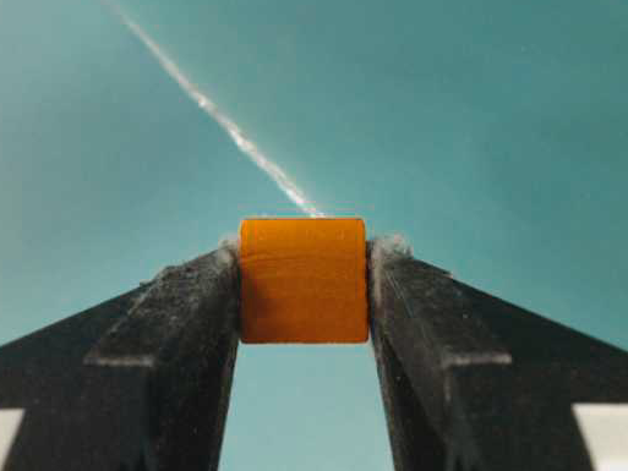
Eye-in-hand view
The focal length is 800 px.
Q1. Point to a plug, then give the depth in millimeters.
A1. This image doesn't seem to have a plug in it.

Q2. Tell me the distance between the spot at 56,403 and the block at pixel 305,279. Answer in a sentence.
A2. It comes to 65 mm.

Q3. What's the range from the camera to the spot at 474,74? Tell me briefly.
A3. 321 mm from the camera.

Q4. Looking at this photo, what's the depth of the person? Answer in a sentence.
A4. This image doesn't seem to have a person in it.

